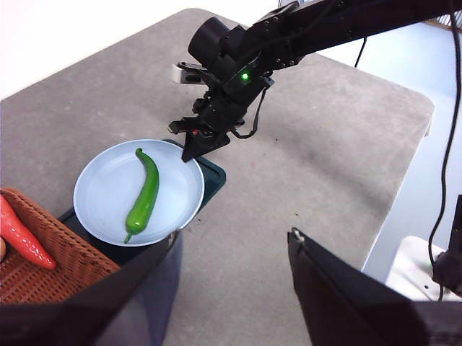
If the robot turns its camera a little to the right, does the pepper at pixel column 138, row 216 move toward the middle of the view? No
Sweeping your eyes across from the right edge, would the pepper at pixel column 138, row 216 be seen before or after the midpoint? After
